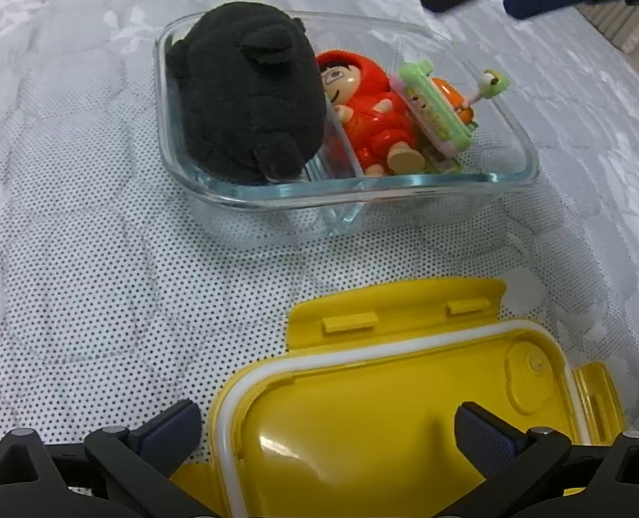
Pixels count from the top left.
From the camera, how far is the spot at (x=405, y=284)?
18.4 centimeters
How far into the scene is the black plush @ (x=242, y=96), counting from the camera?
16.1 centimeters
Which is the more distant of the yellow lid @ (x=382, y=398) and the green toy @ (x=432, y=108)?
the green toy
